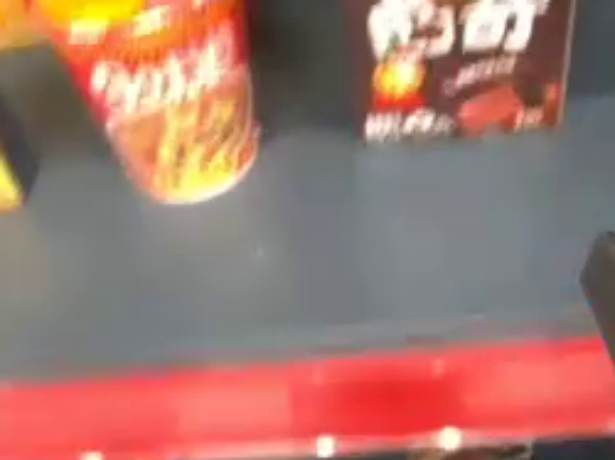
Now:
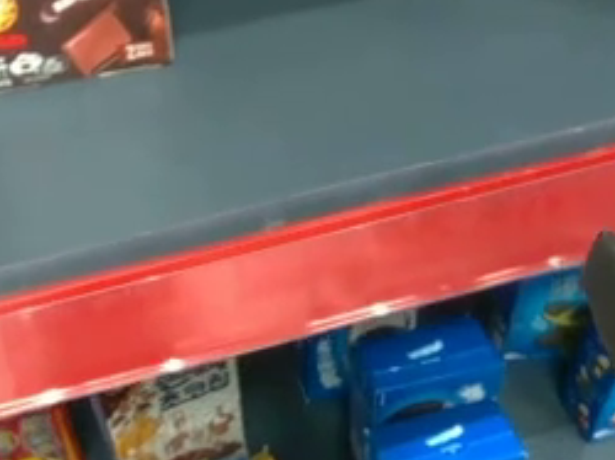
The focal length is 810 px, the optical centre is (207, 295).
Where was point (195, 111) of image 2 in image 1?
[577, 186]
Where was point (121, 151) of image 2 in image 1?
[501, 220]
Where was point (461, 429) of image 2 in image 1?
out of view
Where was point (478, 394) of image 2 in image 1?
out of view
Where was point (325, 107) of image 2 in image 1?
out of view
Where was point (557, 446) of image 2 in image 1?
out of view
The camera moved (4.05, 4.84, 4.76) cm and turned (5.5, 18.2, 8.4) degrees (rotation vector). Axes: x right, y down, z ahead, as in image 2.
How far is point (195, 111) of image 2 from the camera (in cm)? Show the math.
Match in image 1: (577, 186)
Lens distortion: small
Without the rotation = (577, 186) rotated by (-5.5, -18.2, -8.4) degrees = (284, 240)
Disparity in y = 240 - 111 = 129 px
Pixels from centre = 240 - 295 = -55 px
Depth = (focal length * move down - pixels from centre * move ahead) / disparity = (810 * 4.84 - (-55) * 4.76) / 129 = (3920.4 - (-261.8)) / 129 = 4182.2 / 129 = 32.4 cm
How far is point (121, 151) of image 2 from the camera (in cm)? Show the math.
Match in image 1: (501, 220)
Lens distortion: small
Without the rotation = (501, 220) rotated by (-5.5, -18.2, -8.4) degrees = (224, 279)
Disparity in y = 279 - 151 = 128 px
Pixels from centre = 279 - 295 = -16 px
Depth = (focal length * move down - pixels from centre * move ahead) / disparity = (810 * 4.84 - (-16) * 4.76) / 128 = (3920.4 - (-76.16)) / 128 = 3996.56 / 128 = 31.2 cm
